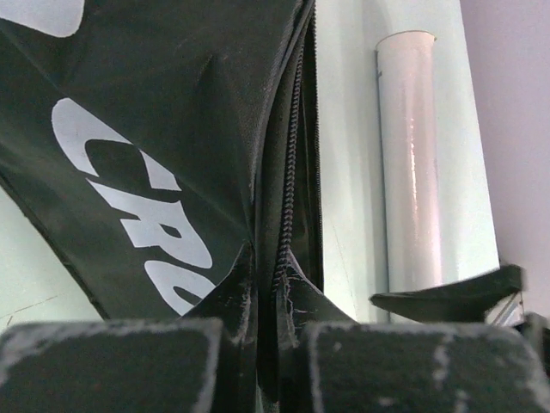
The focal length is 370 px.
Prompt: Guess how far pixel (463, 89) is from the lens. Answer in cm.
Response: 64.2 centimetres

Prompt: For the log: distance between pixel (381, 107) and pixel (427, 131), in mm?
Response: 63 millimetres

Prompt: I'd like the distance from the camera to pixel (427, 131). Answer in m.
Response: 0.443 metres

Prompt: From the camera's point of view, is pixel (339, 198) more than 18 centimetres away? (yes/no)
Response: yes

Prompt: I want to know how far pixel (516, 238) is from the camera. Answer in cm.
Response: 75.8 centimetres

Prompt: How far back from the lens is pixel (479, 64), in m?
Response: 0.712 metres

